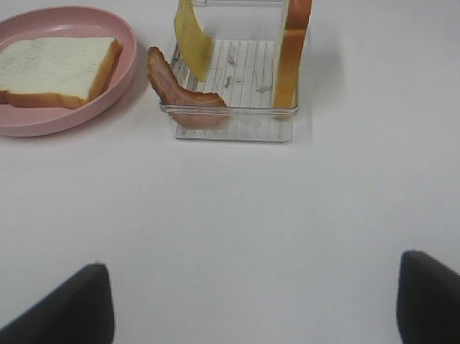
**How far off is the leaning cheese square seen at <193, 39> from the fingertips in each gripper direction?**
5.2 cm left, then 1.8 cm up, then 44.4 cm forward

**What is the projected distance from the fingertips to the bacon strip seen at <177, 90> along the approach direction?**
approx. 34.8 cm

**How far left or right should I steer the arm to line up with the bacon strip seen at <177, 90>?**
6.0 cm left

